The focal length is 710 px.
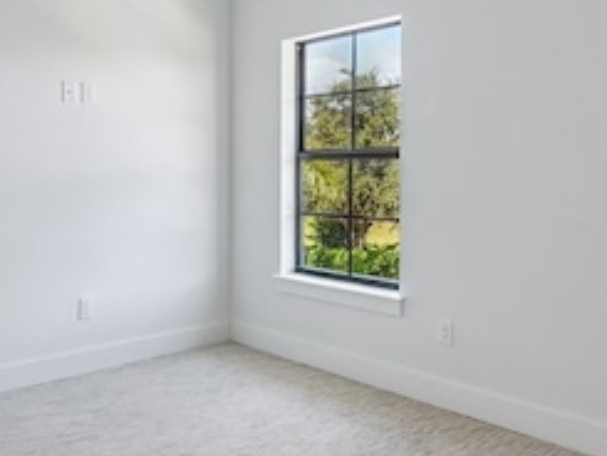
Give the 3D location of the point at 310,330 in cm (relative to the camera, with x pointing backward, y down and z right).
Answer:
(-435, 60, 2)

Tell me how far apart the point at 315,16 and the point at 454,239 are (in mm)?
1564

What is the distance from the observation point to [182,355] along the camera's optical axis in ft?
14.6

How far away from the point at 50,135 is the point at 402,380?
2.33 metres

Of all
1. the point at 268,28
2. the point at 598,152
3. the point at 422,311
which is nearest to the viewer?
the point at 598,152

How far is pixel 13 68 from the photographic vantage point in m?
3.60

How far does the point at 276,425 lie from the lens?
133 inches

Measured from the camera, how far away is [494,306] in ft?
11.6

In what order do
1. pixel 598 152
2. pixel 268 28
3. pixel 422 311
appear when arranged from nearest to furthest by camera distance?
pixel 598 152 < pixel 422 311 < pixel 268 28

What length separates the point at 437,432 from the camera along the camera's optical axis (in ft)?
11.1

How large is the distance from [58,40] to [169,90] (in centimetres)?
82

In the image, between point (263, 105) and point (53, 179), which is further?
point (263, 105)

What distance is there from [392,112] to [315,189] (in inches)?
29.9

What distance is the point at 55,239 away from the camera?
387cm

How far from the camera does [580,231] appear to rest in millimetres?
3217

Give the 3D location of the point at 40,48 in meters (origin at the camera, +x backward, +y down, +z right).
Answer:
(-3.70, -1.00, -1.47)

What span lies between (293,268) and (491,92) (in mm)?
1739

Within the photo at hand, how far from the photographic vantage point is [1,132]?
359 centimetres

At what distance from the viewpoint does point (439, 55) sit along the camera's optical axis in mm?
3619

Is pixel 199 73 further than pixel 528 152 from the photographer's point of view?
Yes

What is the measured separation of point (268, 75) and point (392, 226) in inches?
50.6

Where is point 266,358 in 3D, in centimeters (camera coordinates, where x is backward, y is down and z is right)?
(-448, 80, -26)

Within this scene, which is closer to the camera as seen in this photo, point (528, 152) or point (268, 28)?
point (528, 152)
